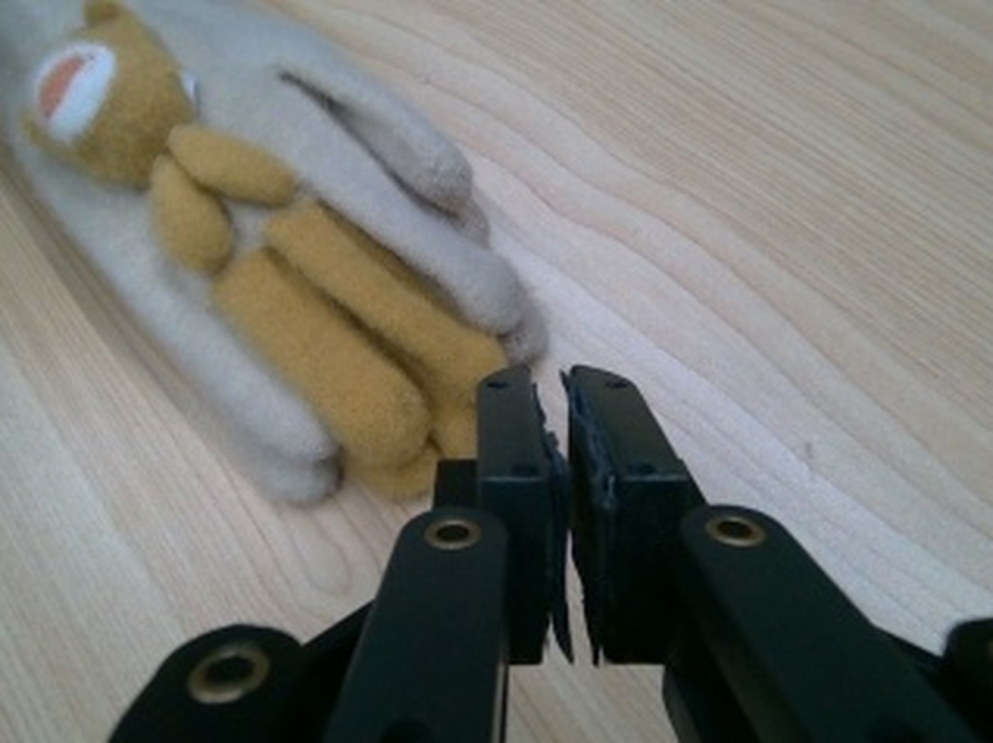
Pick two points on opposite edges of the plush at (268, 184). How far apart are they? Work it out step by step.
True span ≈ 8.5 cm
Edges: (121, 298), (386, 94)
Apparent span = √((386 − 121)² + (298 − 94)²) = 334 px
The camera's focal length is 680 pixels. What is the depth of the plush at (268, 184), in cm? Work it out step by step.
Depth = focal length × true span / apparent span = 680 × 8.5 / 334 = 17.3 cm
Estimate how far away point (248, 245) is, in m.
0.16
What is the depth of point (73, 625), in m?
0.16
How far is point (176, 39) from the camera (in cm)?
17.7
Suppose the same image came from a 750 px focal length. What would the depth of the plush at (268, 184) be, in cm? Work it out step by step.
Depth = focal length × true span / apparent span = 750 × 8.5 / 334 = 19.1 cm
